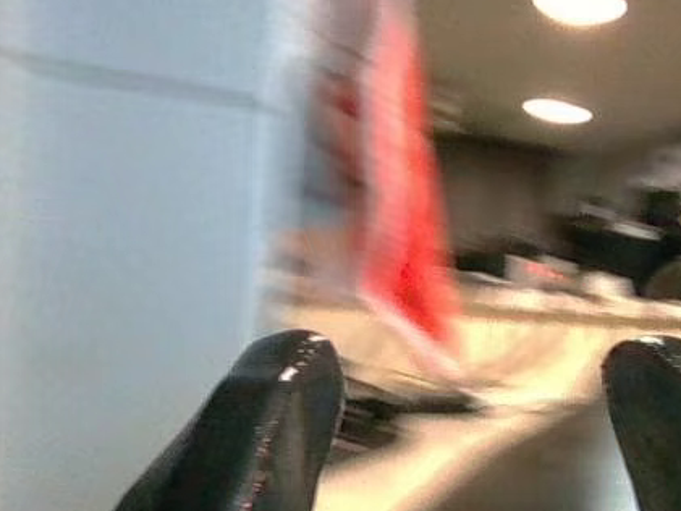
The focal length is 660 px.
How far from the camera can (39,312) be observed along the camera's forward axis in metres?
0.338

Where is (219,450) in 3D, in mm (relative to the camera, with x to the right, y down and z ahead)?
(-12, 20, 66)

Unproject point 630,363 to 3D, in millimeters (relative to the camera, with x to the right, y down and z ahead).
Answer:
(42, 16, 91)

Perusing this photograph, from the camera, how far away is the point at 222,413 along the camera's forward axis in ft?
0.235

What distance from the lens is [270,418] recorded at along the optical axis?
2.75 inches

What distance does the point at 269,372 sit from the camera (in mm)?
79

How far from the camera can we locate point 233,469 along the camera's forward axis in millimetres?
63

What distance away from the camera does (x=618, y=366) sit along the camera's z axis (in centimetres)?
9.6

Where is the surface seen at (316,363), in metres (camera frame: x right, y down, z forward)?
(-0.003, 0.014, 0.086)

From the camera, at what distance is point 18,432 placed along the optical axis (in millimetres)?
329

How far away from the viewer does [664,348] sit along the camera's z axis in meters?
0.084

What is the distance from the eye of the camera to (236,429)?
0.224 feet
